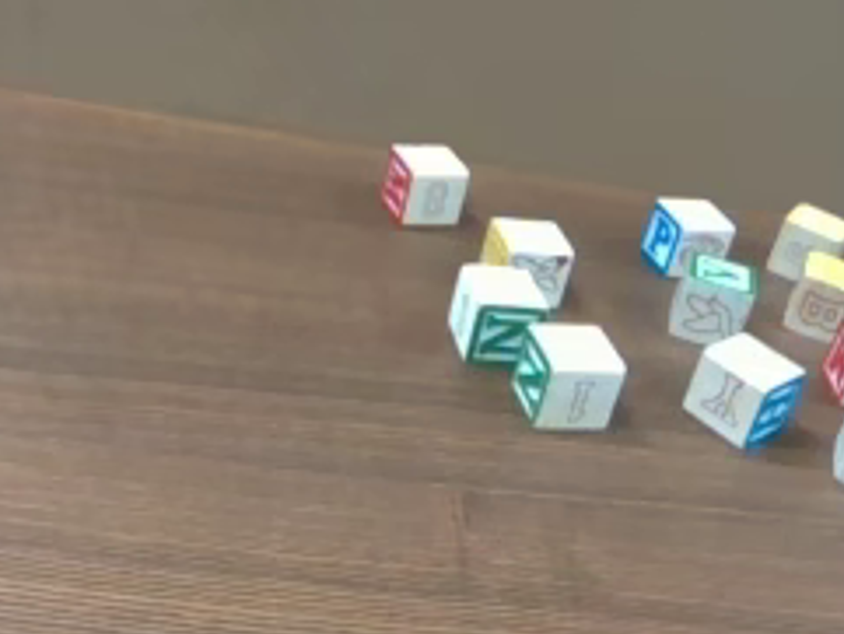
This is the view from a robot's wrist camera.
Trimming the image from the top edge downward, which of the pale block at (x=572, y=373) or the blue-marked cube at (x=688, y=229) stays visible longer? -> the pale block
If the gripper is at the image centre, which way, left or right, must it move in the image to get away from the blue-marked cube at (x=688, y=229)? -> left
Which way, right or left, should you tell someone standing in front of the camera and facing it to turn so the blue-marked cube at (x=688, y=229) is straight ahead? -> left
